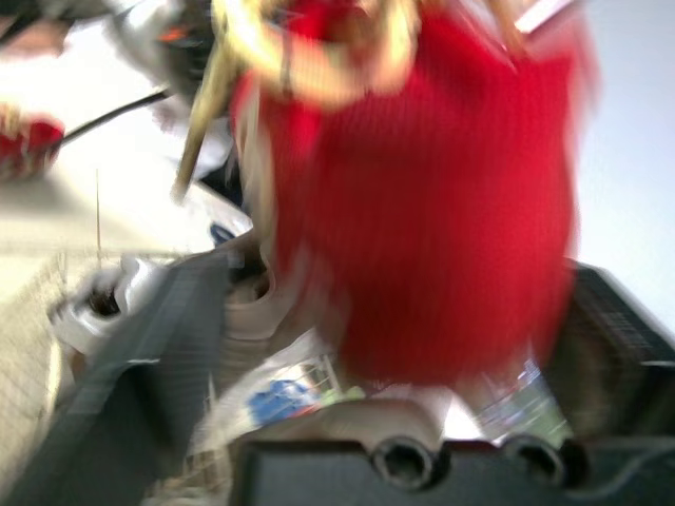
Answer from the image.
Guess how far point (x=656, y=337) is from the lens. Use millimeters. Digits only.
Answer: 62
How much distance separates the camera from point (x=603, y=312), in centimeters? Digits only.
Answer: 7
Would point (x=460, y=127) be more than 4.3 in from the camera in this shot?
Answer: nope
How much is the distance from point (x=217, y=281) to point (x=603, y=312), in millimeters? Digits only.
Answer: 71
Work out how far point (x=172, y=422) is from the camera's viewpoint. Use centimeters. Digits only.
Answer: 7
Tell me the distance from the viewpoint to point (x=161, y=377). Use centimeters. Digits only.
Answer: 6
